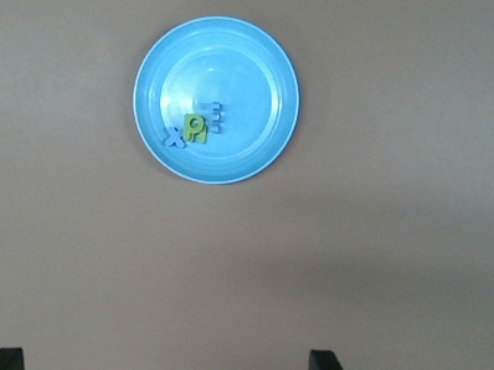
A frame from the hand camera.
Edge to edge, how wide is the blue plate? I'd put it at 19.8 centimetres.
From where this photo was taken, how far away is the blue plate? 59.4 centimetres.
